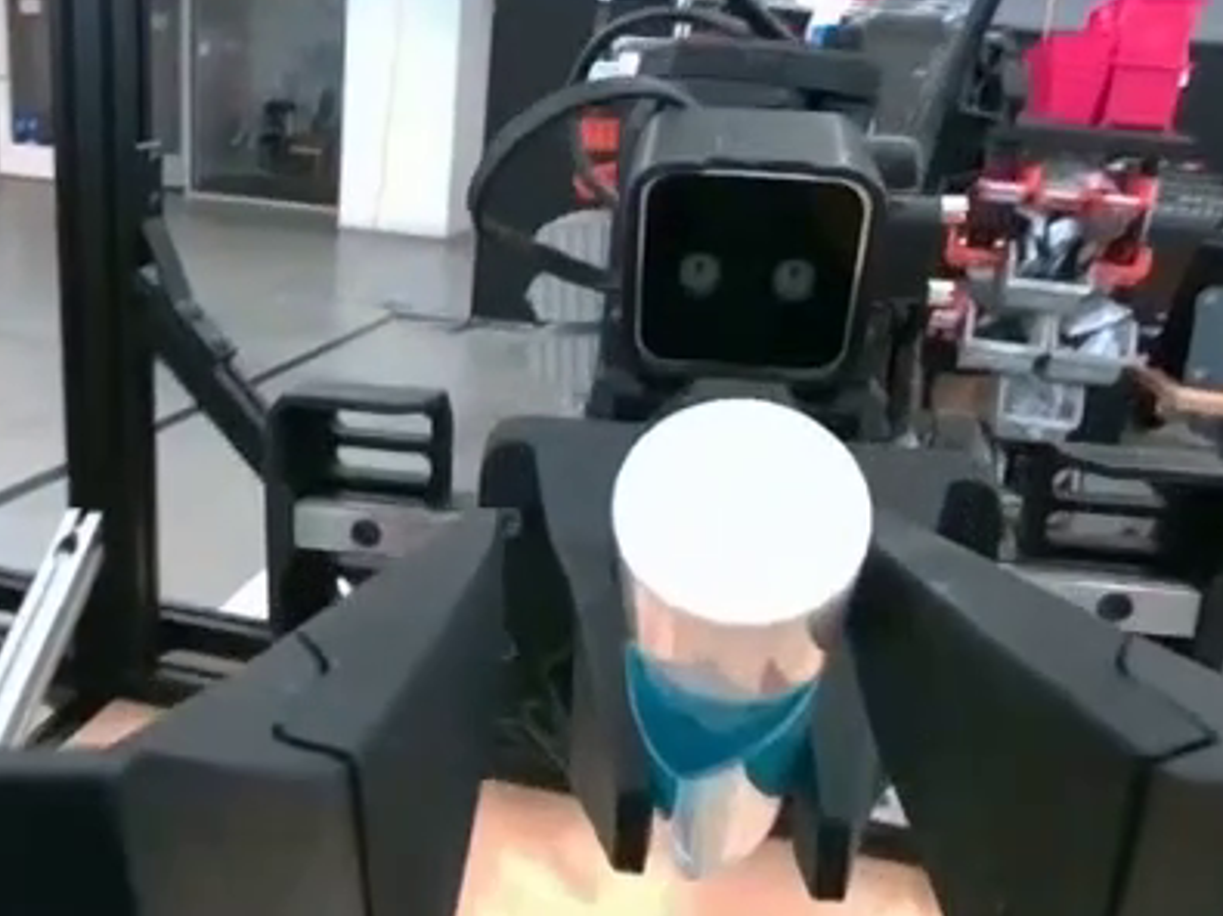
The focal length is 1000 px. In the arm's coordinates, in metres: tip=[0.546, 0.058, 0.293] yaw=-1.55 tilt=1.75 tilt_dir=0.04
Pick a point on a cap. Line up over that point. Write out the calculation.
Cap: at (741, 527)
Going straight down, the gripper lands at: (643, 766)
Gap right in the picture: about 0.003 m
Gap up in the picture: about -0.023 m (as if seen from straight overhead; perspective puts the point's pixel above the landing spot)
Picture right, in the arm's axes = (cos(yaw), sin(yaw)) = (cos(-1.55), sin(-1.55)) = (0.021, -1.000)
Picture up, in the arm's axes = (-sin(yaw), cos(yaw)) = (1.000, 0.021)
Move = gap right * picture right + gap up * picture up = 0.003 * (0.021, -1.000) + (-0.023) * (1.000, 0.021) = (-0.023, -0.003) m
New position = tip + move = (0.546, 0.058) + (-0.023, -0.003) = (0.523, 0.055) m
Distance to move = sqrt((-0.023)^2 + (-0.003)^2) = 0.023 m
Lined up before moving (within 0.02 m)? 0.023 >= 0.02, so no
